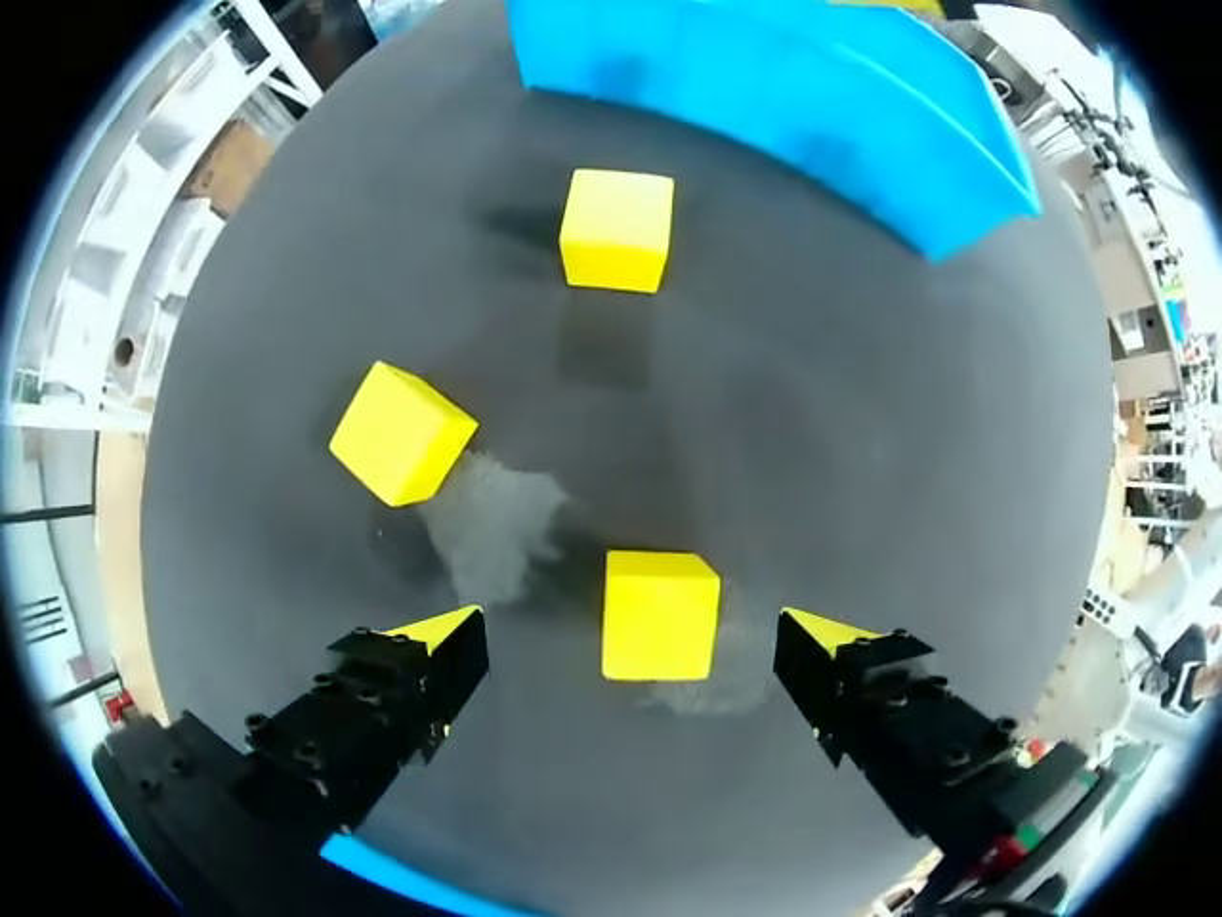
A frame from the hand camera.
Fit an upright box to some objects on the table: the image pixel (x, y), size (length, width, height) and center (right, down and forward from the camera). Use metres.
yellow cube: [400, 436], [0.035, 0.033, 0.029], [-0.061, -0.007, 0.114] m
yellow cube: [659, 608], [0.032, 0.030, 0.031], [0.012, 0.044, 0.113] m
yellow cube: [615, 228], [0.033, 0.031, 0.030], [0.001, -0.071, 0.116] m

